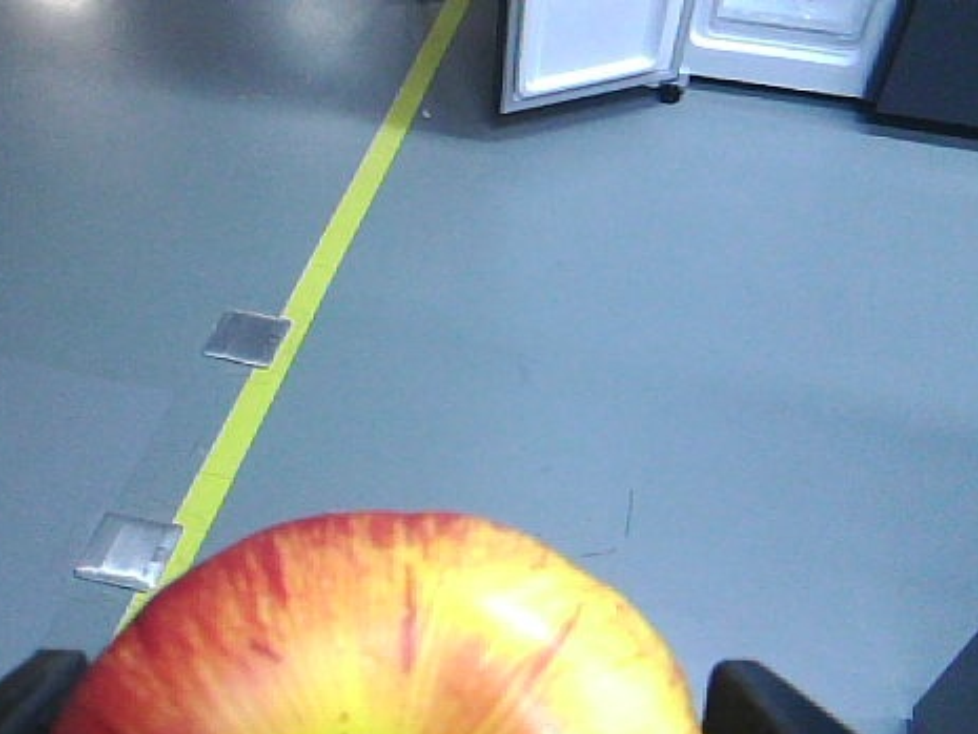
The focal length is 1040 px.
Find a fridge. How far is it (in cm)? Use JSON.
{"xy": [566, 47], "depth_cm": 197.1}
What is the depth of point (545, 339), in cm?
171.4
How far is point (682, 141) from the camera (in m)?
2.05
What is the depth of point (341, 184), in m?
1.99
